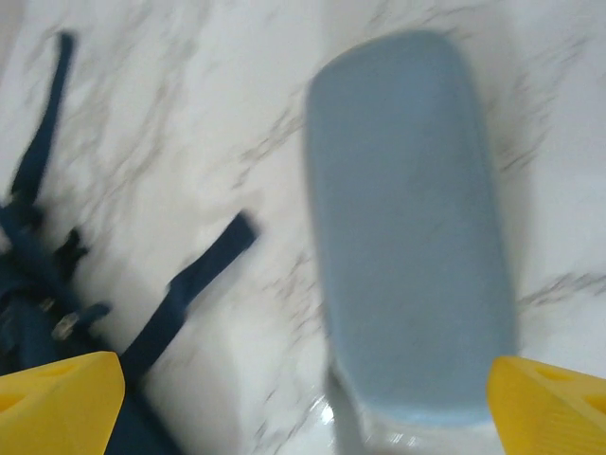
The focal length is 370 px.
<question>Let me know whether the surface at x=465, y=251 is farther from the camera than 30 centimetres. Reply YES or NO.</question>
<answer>NO</answer>
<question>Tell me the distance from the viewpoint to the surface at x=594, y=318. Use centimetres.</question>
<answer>15.6 centimetres from the camera.</answer>
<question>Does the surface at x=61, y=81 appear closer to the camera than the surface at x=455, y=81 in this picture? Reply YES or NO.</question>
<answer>NO</answer>
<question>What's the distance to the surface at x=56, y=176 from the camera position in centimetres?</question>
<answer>I'd say 35.6 centimetres.</answer>
